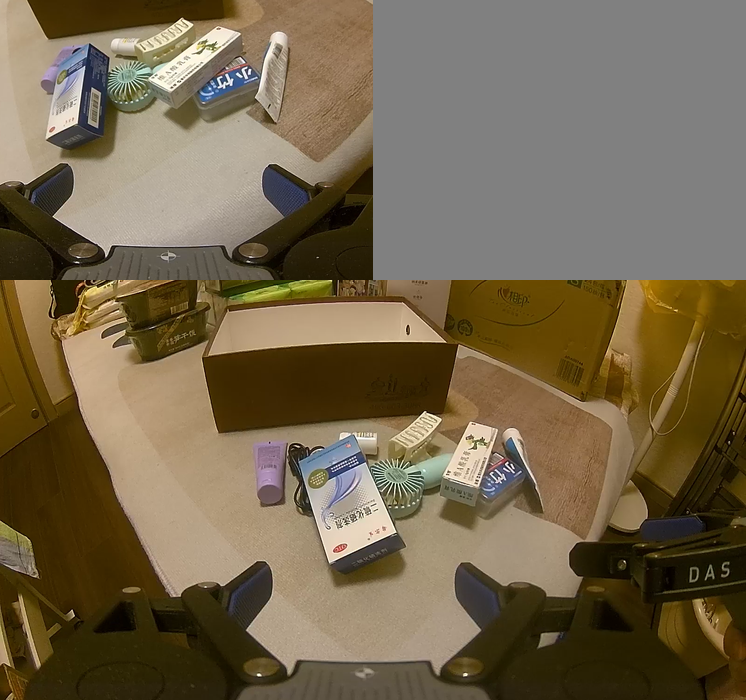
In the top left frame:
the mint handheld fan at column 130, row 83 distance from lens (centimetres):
36
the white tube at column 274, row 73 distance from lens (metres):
0.34
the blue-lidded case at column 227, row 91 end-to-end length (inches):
3
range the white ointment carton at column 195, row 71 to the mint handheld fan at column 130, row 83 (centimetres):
9
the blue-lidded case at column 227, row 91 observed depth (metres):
0.33
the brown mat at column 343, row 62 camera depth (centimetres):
35
